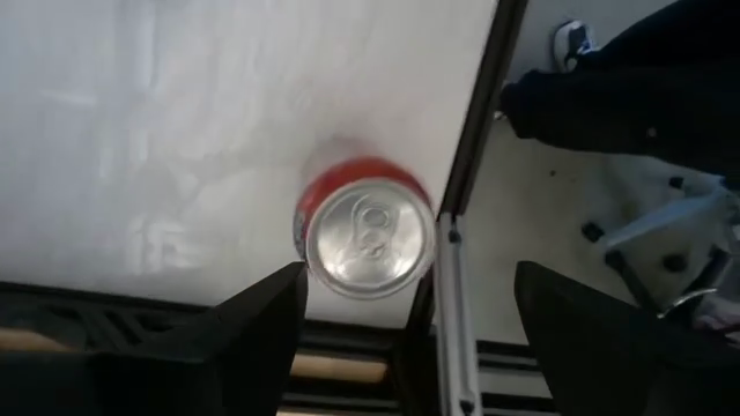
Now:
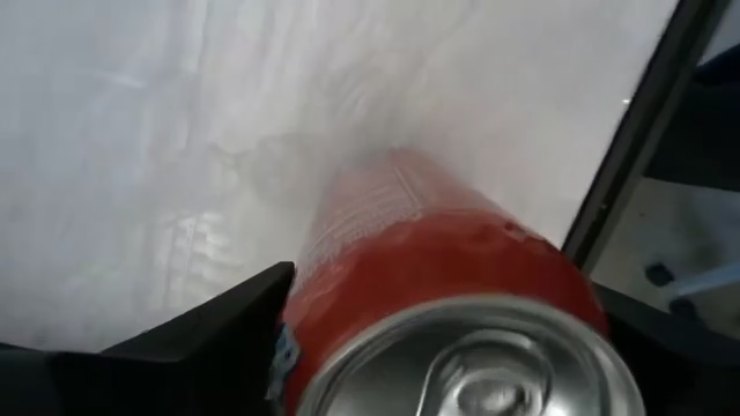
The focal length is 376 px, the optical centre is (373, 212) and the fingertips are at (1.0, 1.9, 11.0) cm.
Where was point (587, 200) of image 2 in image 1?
[457, 157]
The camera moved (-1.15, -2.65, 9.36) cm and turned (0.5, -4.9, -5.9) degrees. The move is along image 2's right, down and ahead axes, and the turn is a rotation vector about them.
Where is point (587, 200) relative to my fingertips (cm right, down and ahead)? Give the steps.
Match in image 1: (457, 157)
Lens distortion: small
Without the rotation = (457, 157) rotated by (-0.5, 4.9, 5.9) degrees = (497, 170)
Parallax in x = 497 - 587 = -90 px
Pixels from centre = 497 - 373 = 124 px
Depth = (focal length × move right - pixels from centre × move ahead) / parallax = (376 × (-1.15) - 124 × 9.36) / (-90) = (-432.4 - 1160.64) / (-90) = -1593.04 / (-90) = 17.7 cm
Right of the camera = (x - centre x) × depth / focal length = (587 - 373) × 17.7 / 376 = 10.1 cm
Down from the camera = (y - centre y) × depth / focal length = (200 - 212) × 17.7 / 376 = -0.6 cm
From the fingertips = (right, down, depth) - fingertips = (10.1, -0.6, 17.7) - (1.0, 1.9, 11.0) = (9.1, -2.5, 6.7) cm
Between the fingers? no
